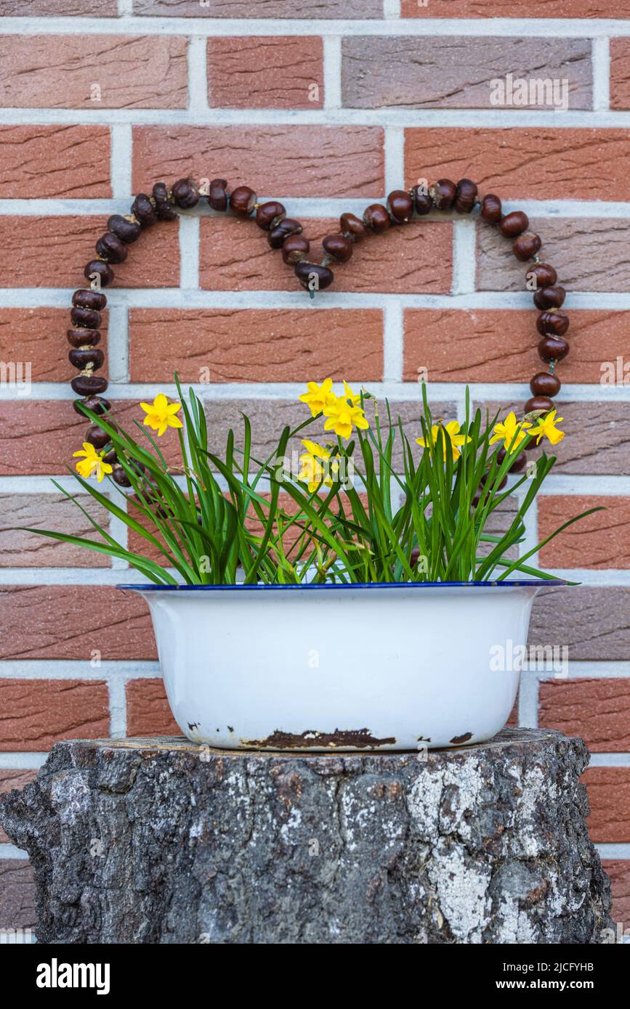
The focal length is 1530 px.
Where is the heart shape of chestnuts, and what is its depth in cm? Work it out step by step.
Position in the image: (306, 268)
Edge pixels: (88, 276), (552, 268)
Apparent span = sqrt((552 - 88)**2 + (276 - 268)**2) = 464 px
Actual span ~ 45.5 cm
Distance = focal length * actual span / apparent span = 1530 * 45.5 / 464 = 150.0 cm
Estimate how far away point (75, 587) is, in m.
1.521
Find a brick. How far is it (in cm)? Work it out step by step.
Position in the image: (256, 345)
Edge pixels: (130, 345), (381, 345)
Apparent span = 381 - 130 = 251 px
Actual span ~ 25.0 cm
Distance = focal length * actual span / apparent span = 1530 * 25.0 / 251 = 152.4 cm
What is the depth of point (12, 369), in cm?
153.1
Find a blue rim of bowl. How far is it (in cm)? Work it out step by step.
Position in the image: (358, 584)
Edge pixels: (116, 587), (564, 581)
Apparent span = sqrt((564 - 116)**2 + (587 - 581)**2) = 448 px
Actual span ~ 34.7 cm
Distance = focal length * actual span / apparent span = 1530 * 34.7 / 448 = 118.5 cm
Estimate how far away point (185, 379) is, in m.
1.529
